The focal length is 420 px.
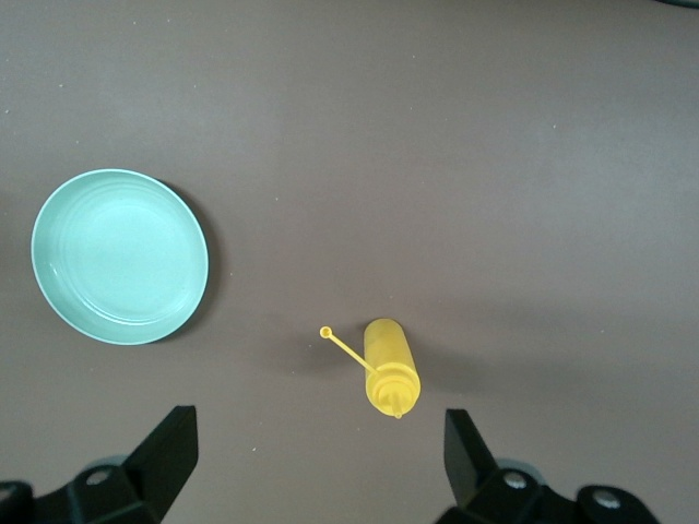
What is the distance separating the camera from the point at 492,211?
475mm

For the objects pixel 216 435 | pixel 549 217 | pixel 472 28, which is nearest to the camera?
pixel 472 28

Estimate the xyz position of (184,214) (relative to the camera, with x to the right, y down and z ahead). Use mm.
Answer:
(-186, -55, 467)

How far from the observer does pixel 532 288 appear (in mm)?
488

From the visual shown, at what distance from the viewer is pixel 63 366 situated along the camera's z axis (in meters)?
0.516

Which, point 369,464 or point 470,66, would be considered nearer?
point 470,66

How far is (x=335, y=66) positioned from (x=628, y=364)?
0.484 meters

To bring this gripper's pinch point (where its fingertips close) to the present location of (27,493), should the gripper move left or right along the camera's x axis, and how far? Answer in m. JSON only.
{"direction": "left", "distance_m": 0.072}

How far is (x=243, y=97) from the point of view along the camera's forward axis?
461 millimetres

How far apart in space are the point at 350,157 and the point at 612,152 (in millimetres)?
289

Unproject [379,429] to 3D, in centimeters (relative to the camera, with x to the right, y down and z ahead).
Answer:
(3.4, 20.5, 52.1)

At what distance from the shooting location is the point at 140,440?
1.741 feet

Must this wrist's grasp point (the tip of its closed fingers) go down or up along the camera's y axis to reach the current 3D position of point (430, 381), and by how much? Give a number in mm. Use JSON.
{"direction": "down", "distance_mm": 83}

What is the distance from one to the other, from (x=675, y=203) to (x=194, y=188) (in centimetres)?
54.1

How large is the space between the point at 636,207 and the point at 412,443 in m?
0.380

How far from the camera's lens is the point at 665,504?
532mm

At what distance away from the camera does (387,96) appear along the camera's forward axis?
457 mm

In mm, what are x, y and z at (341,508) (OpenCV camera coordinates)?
(-14, 315, 541)

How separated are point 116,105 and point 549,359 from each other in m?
0.578

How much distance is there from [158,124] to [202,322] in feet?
0.757

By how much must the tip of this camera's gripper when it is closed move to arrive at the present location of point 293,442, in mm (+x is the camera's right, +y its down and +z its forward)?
(-63, 164, 363)

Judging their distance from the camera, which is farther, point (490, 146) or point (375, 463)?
point (375, 463)

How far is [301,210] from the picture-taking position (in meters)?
0.479

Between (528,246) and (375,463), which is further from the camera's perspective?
(375,463)

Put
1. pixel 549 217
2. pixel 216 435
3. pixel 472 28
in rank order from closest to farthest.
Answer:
pixel 472 28, pixel 549 217, pixel 216 435

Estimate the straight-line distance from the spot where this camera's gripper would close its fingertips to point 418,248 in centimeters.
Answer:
34.0

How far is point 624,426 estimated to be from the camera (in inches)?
20.26
